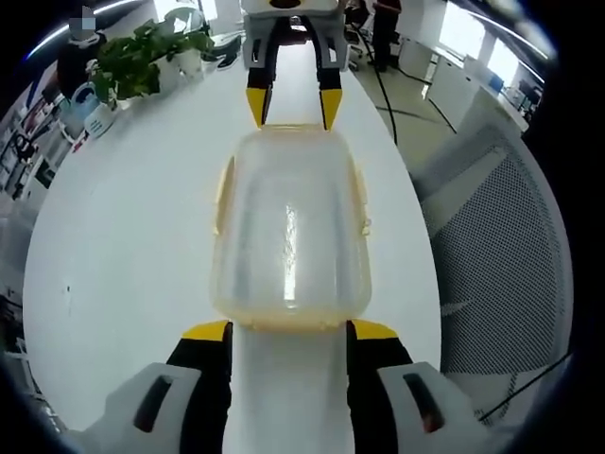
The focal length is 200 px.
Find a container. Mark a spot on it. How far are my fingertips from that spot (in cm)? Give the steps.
Where the fingertips would meet: at (294, 306), depth ≈ 12.4 cm
Container: at (290, 271), depth ≈ 19.5 cm
Forward = object depth − fingertip depth = 19.5 − 12.4 = 7.1 cm
Right of the fingertips ≈ -0.5 cm
Down from the fingertips ≈ -0.8 cm
Straight-line distance = √(forward² + right² + down²) = √(7.1² + (-0.5)² + (-0.8)²) = 7.2 cm
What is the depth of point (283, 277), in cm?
19.3
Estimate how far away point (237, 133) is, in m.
0.286
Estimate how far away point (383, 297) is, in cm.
18.3
